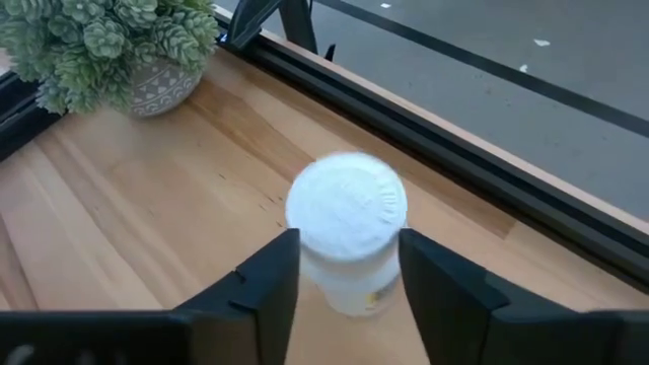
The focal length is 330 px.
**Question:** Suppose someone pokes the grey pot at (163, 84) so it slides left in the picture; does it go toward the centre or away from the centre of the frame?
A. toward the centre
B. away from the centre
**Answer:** B.

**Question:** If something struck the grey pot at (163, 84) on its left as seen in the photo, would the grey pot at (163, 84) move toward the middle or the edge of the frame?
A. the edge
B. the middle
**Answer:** B.

